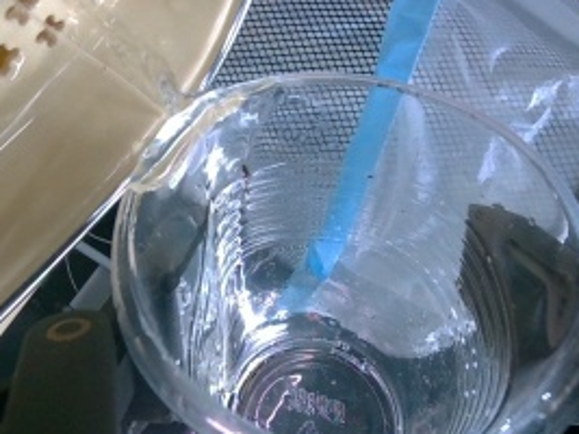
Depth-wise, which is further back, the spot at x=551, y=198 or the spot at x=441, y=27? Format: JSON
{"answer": "spot at x=441, y=27"}
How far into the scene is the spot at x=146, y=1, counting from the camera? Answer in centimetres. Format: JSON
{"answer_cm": 11.9}
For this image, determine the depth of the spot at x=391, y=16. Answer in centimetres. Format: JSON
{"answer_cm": 22.2}
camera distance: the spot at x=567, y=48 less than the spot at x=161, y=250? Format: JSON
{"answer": false}
